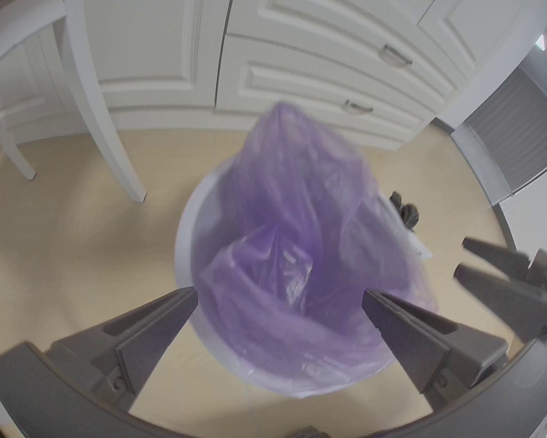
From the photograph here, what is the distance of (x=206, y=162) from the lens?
426mm

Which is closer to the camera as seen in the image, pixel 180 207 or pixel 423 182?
pixel 180 207

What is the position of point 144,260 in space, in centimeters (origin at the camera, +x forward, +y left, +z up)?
(30.5, 24.0, -8.1)

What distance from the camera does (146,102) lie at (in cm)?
32.9

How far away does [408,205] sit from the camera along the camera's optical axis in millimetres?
414

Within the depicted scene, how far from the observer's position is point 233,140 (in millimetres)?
476

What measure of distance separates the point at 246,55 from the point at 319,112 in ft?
0.858

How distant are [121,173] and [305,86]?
0.438m

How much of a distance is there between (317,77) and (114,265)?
1.938 ft

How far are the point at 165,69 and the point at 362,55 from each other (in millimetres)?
442

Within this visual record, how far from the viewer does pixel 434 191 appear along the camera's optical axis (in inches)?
28.77

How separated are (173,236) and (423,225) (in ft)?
2.627

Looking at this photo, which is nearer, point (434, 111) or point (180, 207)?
point (180, 207)

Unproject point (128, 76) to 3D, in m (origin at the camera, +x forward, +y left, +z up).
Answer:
(0.258, 0.309, 0.288)

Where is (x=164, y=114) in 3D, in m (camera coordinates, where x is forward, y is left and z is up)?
(0.378, 0.276, 0.255)

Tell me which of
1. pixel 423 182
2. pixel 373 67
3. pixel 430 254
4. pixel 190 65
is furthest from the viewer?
pixel 423 182

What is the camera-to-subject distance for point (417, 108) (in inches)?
18.44

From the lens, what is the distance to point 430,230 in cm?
58.6

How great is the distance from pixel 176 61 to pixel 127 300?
461 millimetres

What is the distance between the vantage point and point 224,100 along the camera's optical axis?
0.382 m

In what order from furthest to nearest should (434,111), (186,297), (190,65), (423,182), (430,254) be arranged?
(423,182) → (434,111) → (430,254) → (190,65) → (186,297)

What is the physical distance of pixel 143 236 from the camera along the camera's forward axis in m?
0.320

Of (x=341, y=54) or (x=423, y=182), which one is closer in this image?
(x=341, y=54)
